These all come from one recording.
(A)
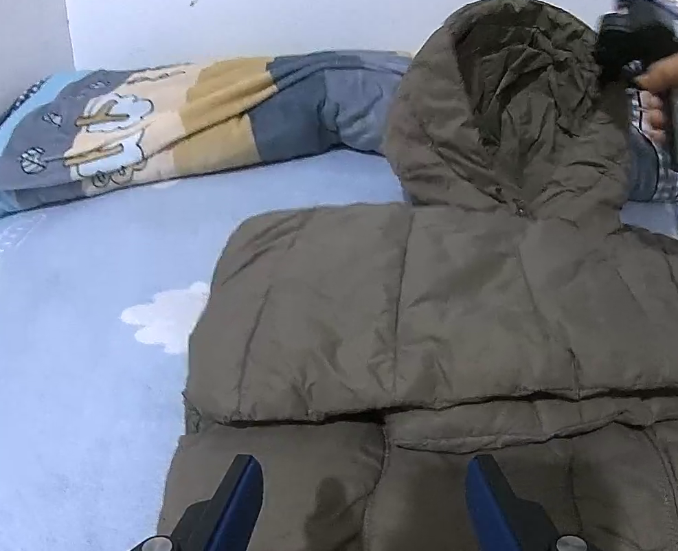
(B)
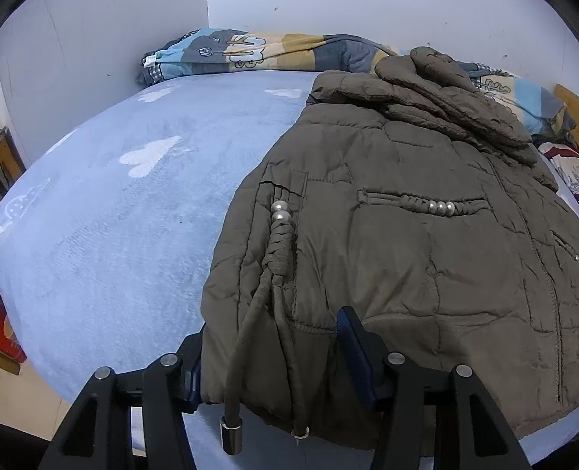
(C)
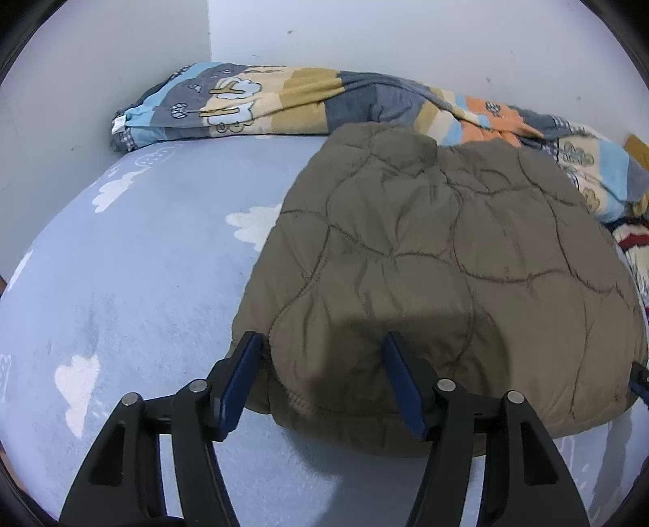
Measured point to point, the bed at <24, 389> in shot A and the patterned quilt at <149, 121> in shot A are three hundred ninety-eight millimetres apart.
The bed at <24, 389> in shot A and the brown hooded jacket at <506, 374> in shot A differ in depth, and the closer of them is the brown hooded jacket.
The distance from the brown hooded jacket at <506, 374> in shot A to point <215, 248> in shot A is two hundred ninety-six millimetres.
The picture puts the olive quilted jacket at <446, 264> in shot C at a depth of one hundred forty millimetres.
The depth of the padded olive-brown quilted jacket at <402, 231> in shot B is one hundred thirty-seven millimetres.
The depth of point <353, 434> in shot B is seventy-eight millimetres.
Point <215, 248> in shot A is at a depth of three hundred eighty-eight millimetres.
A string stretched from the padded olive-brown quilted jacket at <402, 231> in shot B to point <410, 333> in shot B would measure sixty-three millimetres.
